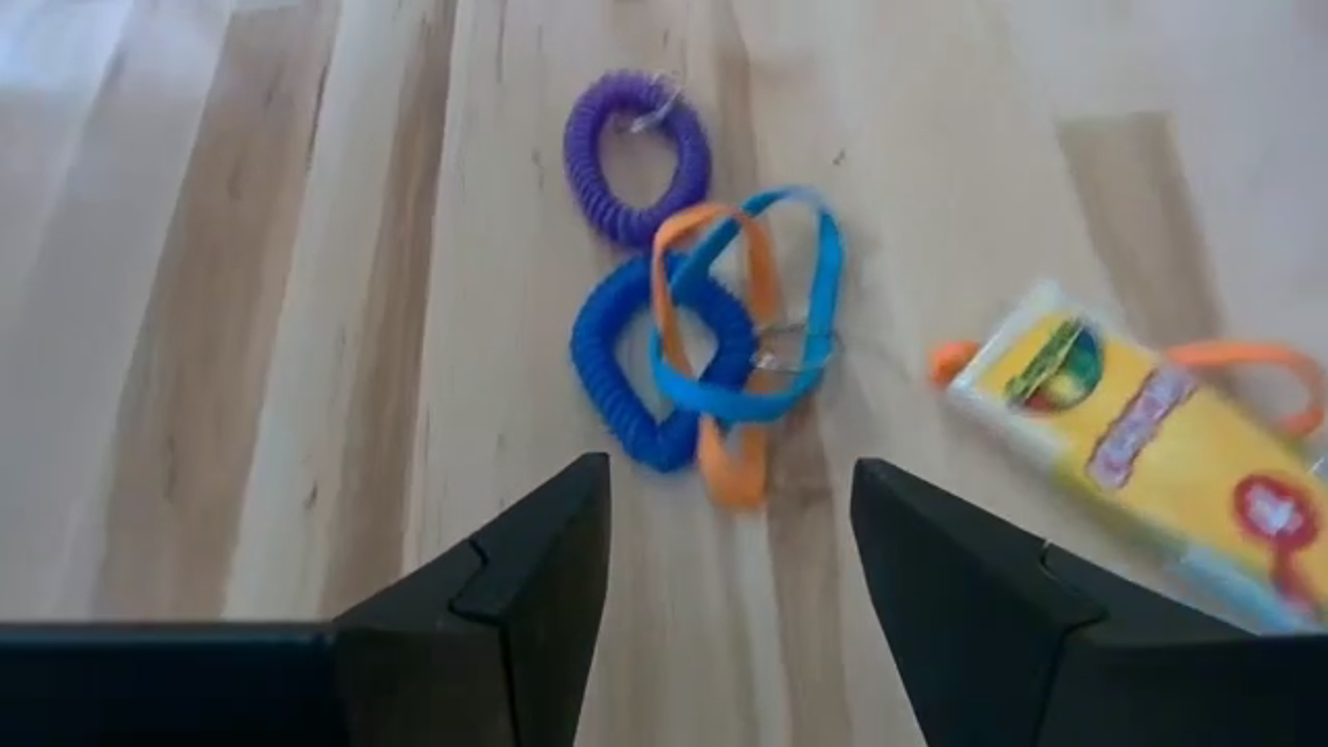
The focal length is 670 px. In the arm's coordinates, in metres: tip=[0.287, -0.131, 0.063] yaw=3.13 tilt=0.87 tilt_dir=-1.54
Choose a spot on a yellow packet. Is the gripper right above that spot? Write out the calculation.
Yellow packet: pixel (1152, 449)
Spot straight below the gripper: (723, 571)
Error right in the picture ≈ 0.090 m
Error up in the picture ≈ 0.018 m
Picture right, in the arm's axes = (cos(yaw), sin(yaw)) = (cos(3.13), sin(3.13)) = (-1.000, 0.012)
Picture up, in the arm's axes = (-sin(yaw), cos(yaw)) = (-0.012, -1.000)
Move = error right × picture right + error up × picture up = 0.090 × (-1.000, 0.012) + 0.018 × (-0.012, -1.000) = (-0.090, -0.017) m
Target = tip + move = (0.287, -0.131) + (-0.090, -0.017) = (0.197, -0.148) m
Distance to move = √((-0.090)² + (-0.017)²) = 0.092 m
Lined up (within 0.02 m)? 0.092 ≥ 0.02, so no
